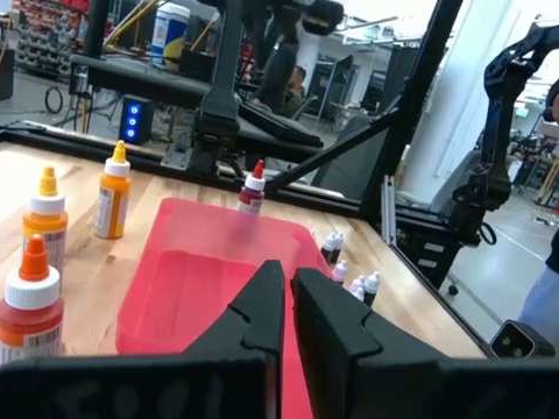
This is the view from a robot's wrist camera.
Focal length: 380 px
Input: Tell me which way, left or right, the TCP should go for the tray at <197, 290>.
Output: left
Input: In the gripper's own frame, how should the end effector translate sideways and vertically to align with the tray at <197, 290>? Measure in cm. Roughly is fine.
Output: 8 centimetres left and 16 centimetres down
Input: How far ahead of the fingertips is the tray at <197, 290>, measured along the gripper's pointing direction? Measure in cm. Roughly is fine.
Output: 26 centimetres
